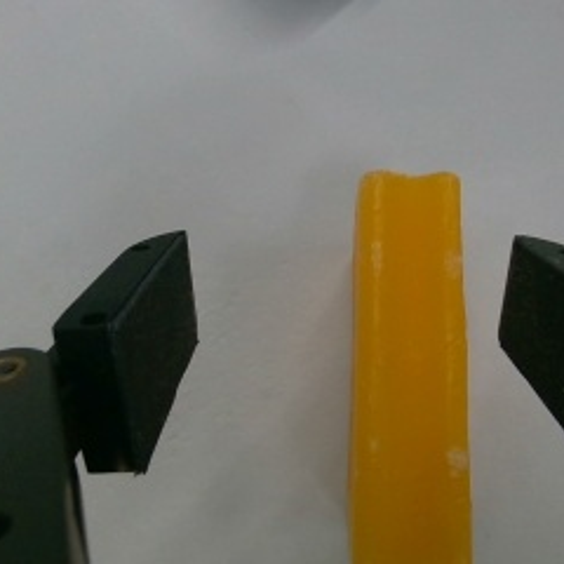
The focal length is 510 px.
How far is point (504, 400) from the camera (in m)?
0.19
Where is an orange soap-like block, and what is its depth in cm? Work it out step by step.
Location: (410, 459)
Edge pixels: (353, 367), (466, 367)
Span in pixels = 466 - 353 = 113 px
Actual span: about 2.9 cm
Distance = focal length * actual span / span in pixels = 510 * 2.9 / 113 = 13.1 cm
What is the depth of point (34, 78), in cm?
23.7
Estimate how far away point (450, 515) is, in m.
0.12
